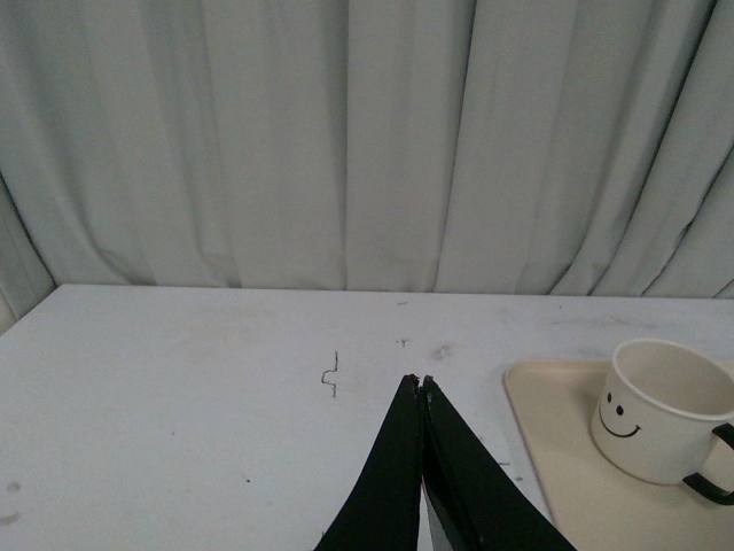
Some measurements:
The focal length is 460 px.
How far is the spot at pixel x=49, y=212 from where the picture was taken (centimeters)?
54.5
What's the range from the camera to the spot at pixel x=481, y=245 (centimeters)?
56.0
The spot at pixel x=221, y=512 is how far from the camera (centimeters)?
34.5
